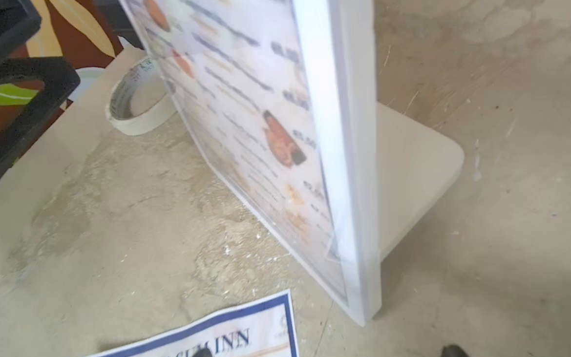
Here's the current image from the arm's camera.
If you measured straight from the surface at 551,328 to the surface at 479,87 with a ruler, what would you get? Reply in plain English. It comes to 13.3 centimetres.
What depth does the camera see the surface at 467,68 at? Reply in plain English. About 20.5 centimetres from the camera.
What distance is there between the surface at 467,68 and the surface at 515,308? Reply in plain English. The distance is about 14.3 centimetres.
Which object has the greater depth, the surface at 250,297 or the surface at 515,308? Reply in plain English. The surface at 250,297 is further.
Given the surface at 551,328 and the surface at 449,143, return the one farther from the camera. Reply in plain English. The surface at 449,143 is deeper.
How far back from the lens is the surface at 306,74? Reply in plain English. The camera is 7.4 centimetres from the surface at 306,74.
